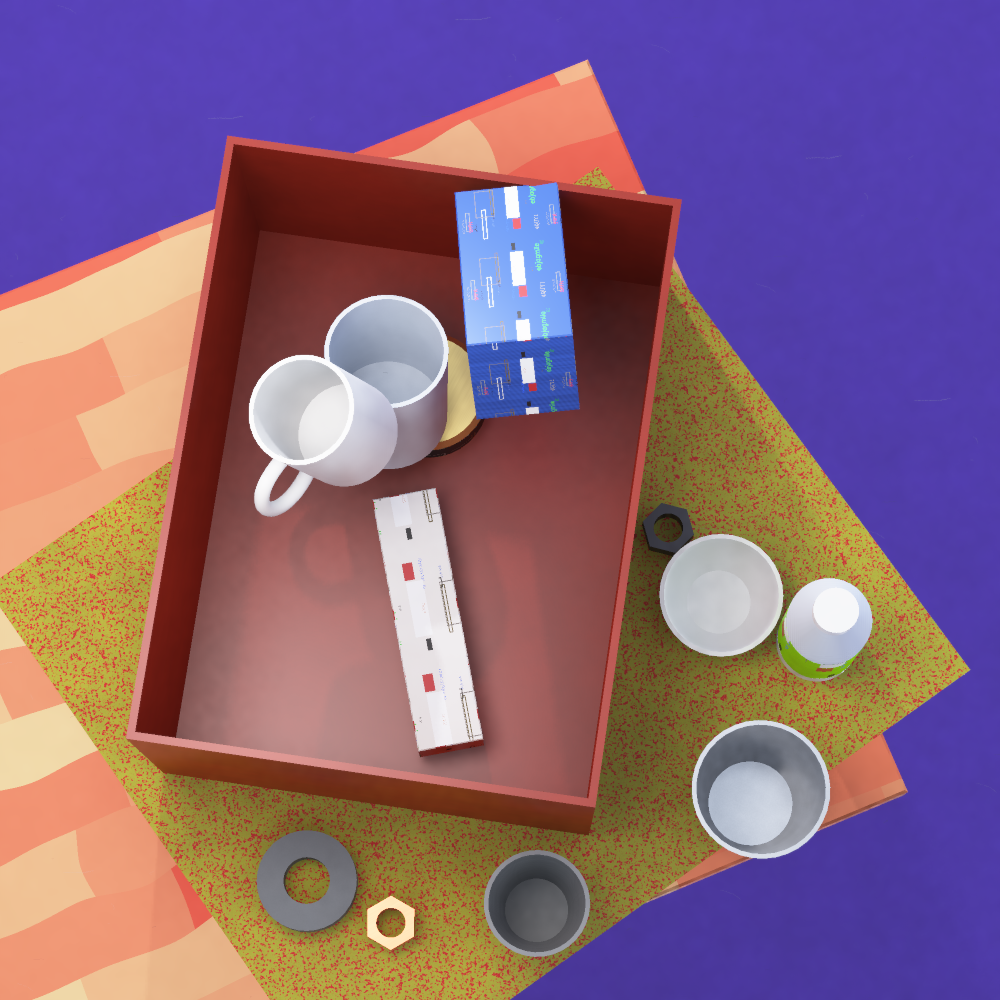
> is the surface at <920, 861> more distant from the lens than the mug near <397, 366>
Yes
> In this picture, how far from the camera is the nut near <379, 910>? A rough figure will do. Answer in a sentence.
From the lens, the nut near <379, 910> is about 227cm away.
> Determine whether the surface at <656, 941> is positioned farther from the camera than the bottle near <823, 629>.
Yes
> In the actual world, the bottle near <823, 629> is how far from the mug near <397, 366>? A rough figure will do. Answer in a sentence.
The bottle near <823, 629> and the mug near <397, 366> sit about 36cm from each other.
